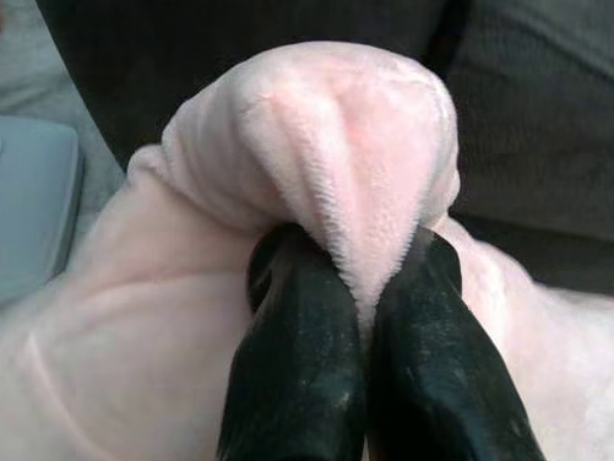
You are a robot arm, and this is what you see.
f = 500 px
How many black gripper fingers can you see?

Two black fingers.

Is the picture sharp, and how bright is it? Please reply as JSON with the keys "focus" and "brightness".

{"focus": "somewhat soft", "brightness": "moderate"}

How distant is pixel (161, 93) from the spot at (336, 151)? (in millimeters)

253 mm

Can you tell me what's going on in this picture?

A gripper with black fingers is pinching a fold of soft, pale pink fabric, with dark material behind it.

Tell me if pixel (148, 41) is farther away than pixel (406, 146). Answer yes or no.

yes

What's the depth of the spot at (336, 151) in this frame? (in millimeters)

73 mm

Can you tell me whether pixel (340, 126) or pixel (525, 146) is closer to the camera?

pixel (340, 126)

